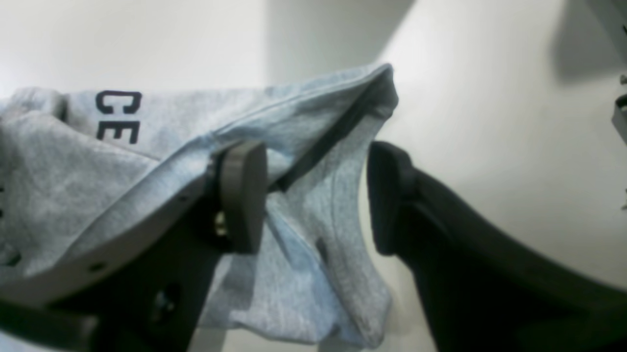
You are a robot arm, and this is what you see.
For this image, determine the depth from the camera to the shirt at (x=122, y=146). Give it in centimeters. 20.3 centimeters
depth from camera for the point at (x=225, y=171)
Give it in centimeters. 8.5 centimeters
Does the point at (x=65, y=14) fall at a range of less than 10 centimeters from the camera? No
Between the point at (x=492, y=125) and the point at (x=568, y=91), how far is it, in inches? 2.5 inches
